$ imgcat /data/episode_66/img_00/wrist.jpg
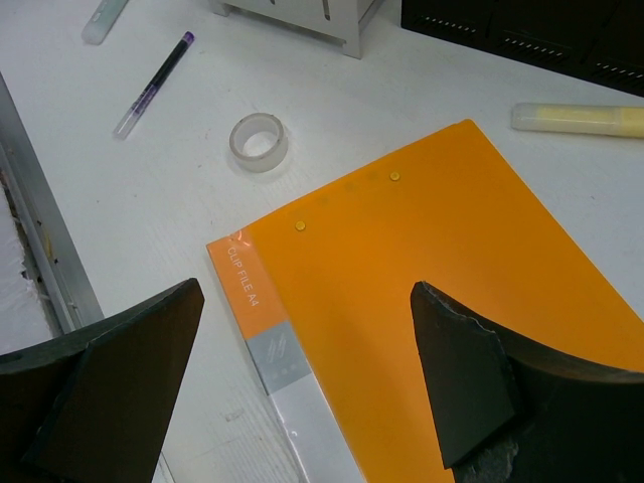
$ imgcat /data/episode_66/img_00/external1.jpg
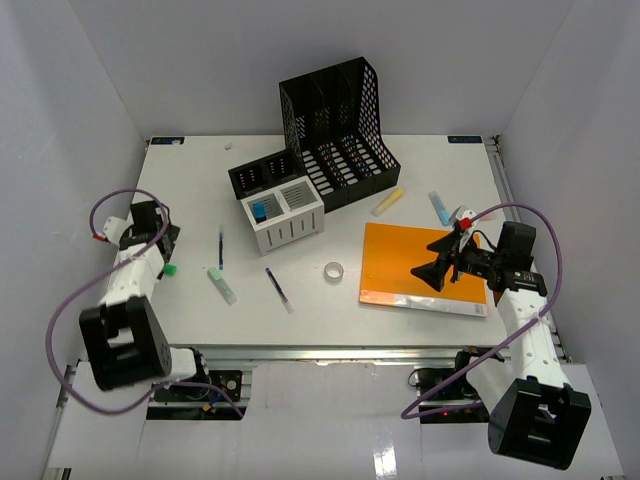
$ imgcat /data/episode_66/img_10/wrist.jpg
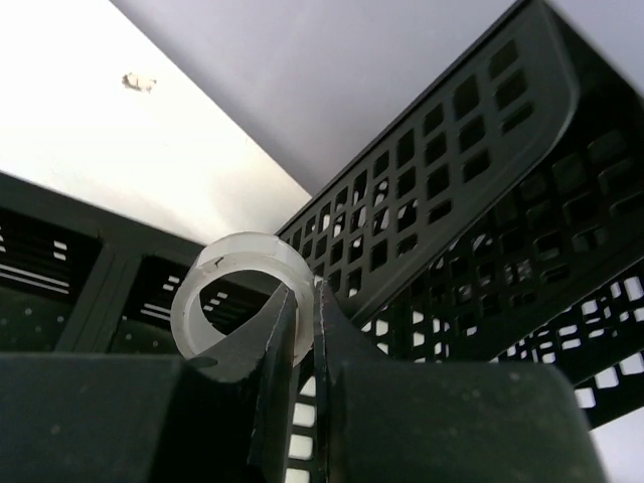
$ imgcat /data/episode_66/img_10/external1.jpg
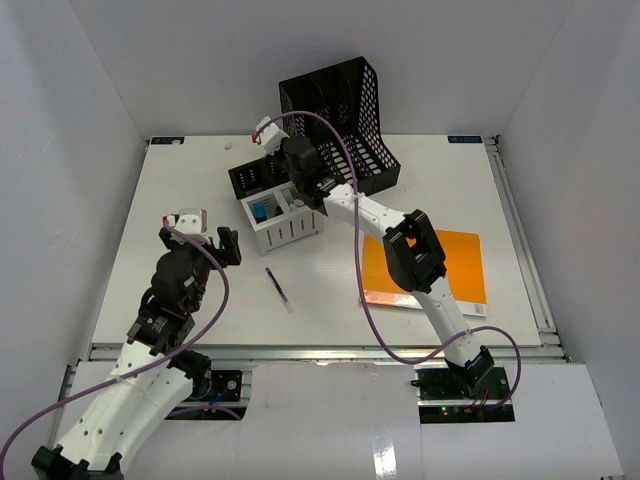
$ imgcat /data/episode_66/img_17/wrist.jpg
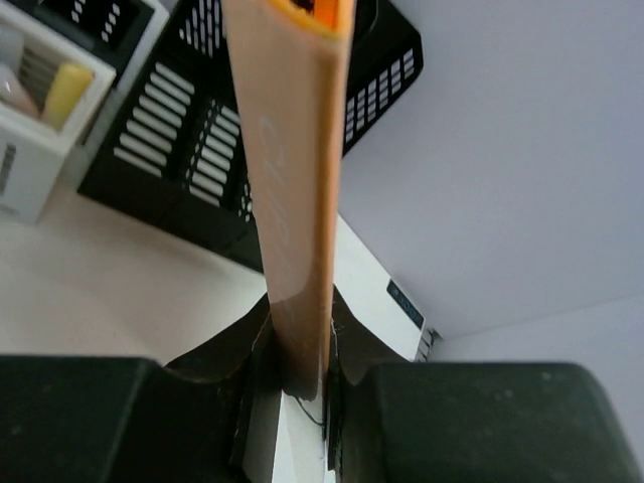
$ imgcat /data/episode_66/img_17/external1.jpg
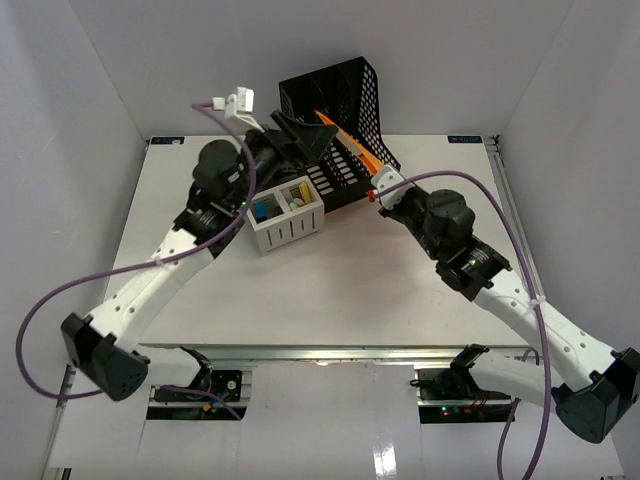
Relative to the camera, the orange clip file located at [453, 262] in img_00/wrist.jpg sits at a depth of 11.5 inches.
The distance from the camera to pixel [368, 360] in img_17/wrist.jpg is 3.1 inches.
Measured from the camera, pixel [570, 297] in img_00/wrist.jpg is 10.8 inches away.
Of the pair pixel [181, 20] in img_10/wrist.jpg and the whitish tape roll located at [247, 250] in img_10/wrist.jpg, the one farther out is pixel [181, 20] in img_10/wrist.jpg.
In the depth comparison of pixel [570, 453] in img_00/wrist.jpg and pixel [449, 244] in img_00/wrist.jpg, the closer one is pixel [570, 453] in img_00/wrist.jpg.
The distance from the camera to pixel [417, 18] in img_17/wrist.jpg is 19.3 inches.
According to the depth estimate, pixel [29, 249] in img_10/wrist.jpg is 7.3 inches from the camera.
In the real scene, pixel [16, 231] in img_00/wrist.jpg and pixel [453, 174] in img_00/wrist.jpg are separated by 15.7 inches, point to point.
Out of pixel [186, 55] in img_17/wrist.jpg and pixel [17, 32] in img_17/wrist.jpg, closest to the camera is pixel [17, 32] in img_17/wrist.jpg.
